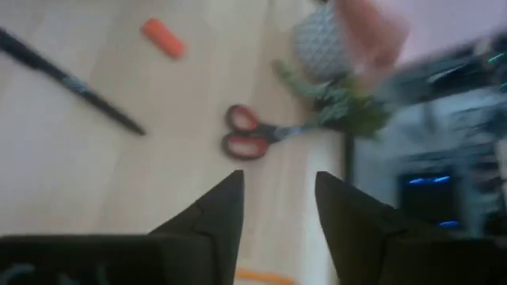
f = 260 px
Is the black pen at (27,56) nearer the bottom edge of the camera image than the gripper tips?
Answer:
no
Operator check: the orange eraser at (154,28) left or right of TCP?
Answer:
left
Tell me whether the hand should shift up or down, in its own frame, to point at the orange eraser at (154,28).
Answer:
up
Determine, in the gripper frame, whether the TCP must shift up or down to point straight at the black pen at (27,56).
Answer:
up
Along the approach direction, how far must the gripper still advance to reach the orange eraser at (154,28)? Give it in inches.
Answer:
8.5
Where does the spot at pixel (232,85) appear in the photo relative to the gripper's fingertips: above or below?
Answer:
above
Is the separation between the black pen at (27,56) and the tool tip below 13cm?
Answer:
no
